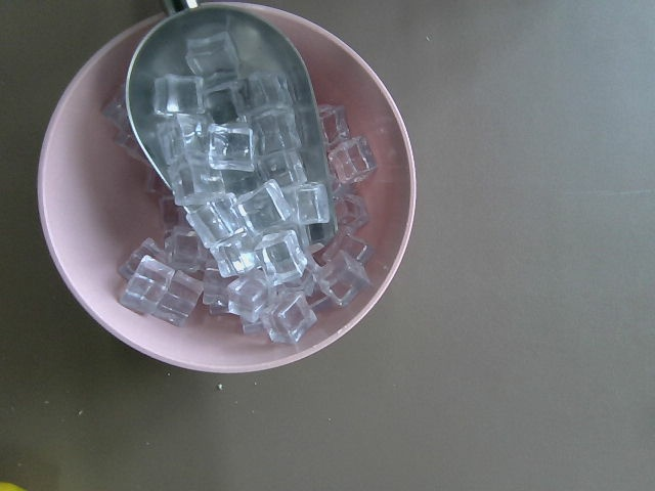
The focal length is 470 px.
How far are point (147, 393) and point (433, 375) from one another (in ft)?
0.69

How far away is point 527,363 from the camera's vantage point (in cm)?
36.8

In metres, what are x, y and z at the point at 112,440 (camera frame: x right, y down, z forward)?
(-0.154, 0.140, 0.336)

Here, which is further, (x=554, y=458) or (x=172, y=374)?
(x=554, y=458)

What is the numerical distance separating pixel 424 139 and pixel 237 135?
162 mm

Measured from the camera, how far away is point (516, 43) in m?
0.37

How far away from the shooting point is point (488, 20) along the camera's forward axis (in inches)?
14.61

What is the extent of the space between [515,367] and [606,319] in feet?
0.28

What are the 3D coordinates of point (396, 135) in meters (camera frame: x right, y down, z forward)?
(0.039, -0.062, 0.270)

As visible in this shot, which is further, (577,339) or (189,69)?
(577,339)

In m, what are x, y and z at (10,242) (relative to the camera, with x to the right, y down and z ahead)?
(-0.224, -0.001, 0.333)

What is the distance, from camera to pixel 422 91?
0.36m

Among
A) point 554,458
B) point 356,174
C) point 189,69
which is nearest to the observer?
point 189,69

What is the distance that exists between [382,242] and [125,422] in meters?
0.23

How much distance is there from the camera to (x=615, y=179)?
0.38 m

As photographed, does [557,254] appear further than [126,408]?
Yes

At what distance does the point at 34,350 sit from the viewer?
0.33m

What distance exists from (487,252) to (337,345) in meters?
0.14

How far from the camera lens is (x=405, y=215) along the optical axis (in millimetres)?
267

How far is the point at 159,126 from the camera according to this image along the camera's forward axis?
0.857ft

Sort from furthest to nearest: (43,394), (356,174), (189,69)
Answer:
(43,394)
(356,174)
(189,69)

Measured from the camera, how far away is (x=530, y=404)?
36.8 cm

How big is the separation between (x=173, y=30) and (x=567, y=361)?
0.36m
